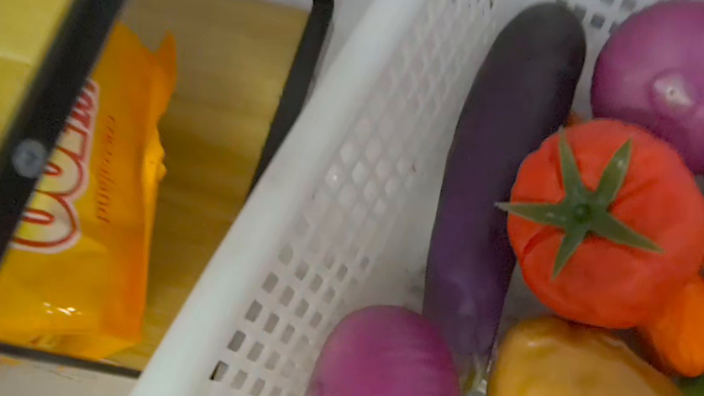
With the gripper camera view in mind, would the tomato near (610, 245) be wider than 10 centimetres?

no

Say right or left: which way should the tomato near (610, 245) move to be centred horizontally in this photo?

left

